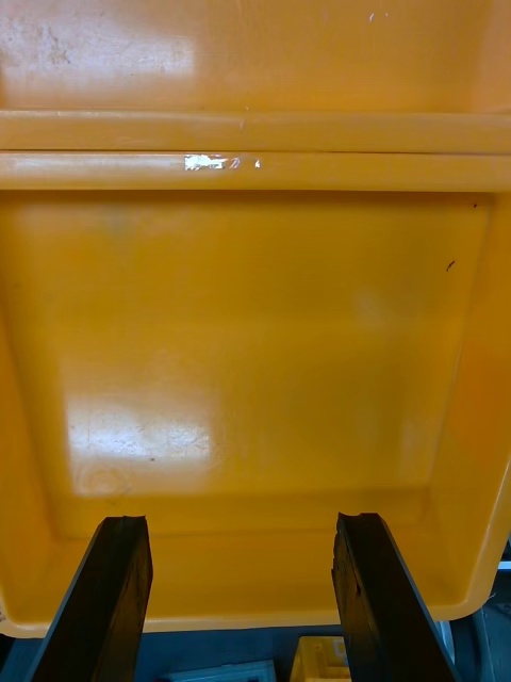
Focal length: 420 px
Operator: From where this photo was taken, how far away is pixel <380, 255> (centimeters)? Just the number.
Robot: 25.5
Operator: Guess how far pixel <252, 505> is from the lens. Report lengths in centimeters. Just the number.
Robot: 32.8
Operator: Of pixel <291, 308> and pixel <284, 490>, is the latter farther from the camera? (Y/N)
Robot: Y.
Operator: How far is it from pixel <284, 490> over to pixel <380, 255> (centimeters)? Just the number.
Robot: 19.0
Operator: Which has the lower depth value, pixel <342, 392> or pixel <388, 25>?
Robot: pixel <388, 25>
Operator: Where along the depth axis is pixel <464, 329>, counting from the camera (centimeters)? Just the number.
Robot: 27.7
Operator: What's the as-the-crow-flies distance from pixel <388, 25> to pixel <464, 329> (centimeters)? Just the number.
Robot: 18.4
